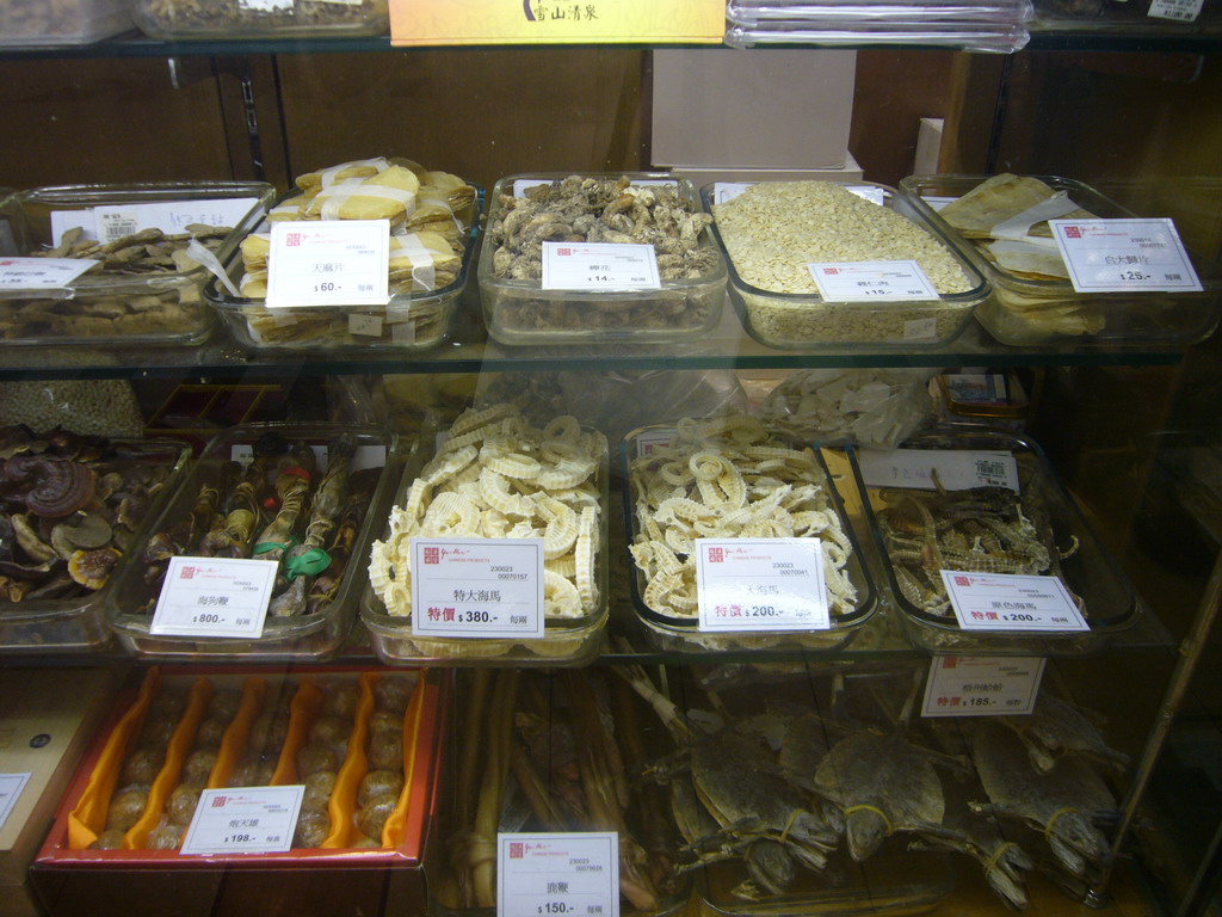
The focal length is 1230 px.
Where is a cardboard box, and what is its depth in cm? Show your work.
Pixel: (753, 106)
Edge pixels: (653, 109), (851, 106)
Span in pixels = sqrt((851 - 653)^2 + (109 - 106)^2) = 198 px
Real span ≈ 17.1 cm
Distance from the camera = focal length * real span / span in pixels = 1230 * 17.1 / 198 = 106.2 cm
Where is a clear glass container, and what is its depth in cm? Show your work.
Pixel: (275, 628)
Edge pixels: (141, 656), (397, 443)
Span in pixels = sqrt((397 - 141)^2 + (656 - 443)^2) = 333 px
Real span ≈ 26.4 cm
Distance from the camera = focal length * real span / span in pixels = 1230 * 26.4 / 333 = 97.5 cm
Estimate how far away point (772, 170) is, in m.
1.103
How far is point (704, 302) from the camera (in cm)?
90.5
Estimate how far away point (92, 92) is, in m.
1.083
